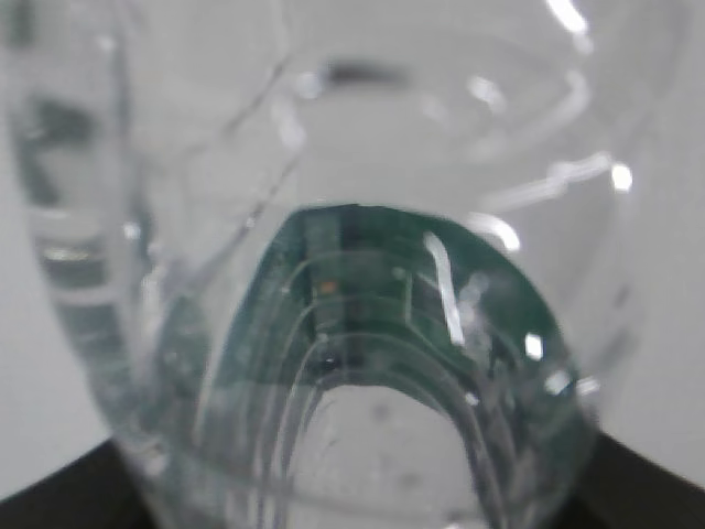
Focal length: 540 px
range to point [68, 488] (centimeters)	7
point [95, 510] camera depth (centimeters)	6
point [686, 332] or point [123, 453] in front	point [123, 453]
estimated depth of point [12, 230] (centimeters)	30
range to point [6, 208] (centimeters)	30
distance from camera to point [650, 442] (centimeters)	28
